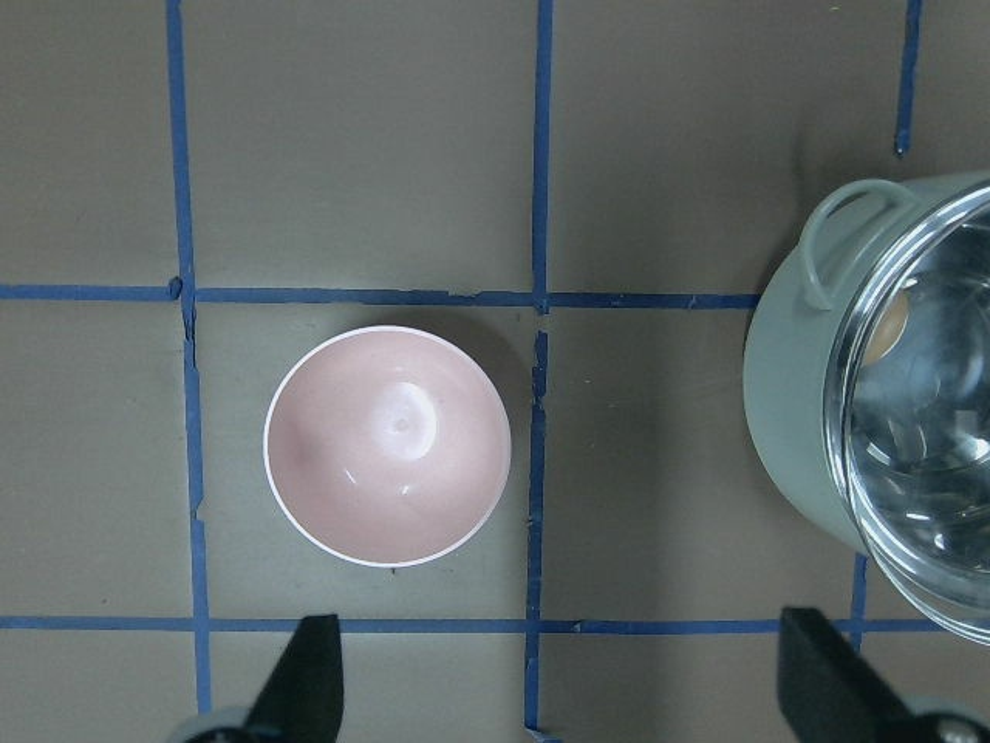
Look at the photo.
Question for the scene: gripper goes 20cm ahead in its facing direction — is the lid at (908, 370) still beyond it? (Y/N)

Y

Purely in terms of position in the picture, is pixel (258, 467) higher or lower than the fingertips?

higher

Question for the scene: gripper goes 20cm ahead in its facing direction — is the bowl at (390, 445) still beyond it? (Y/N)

Y

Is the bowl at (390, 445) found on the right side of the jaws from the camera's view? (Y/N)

N

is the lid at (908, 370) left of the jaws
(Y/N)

N

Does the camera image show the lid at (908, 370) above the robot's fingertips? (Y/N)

Y

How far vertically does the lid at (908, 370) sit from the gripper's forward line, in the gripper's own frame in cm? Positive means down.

-2.7

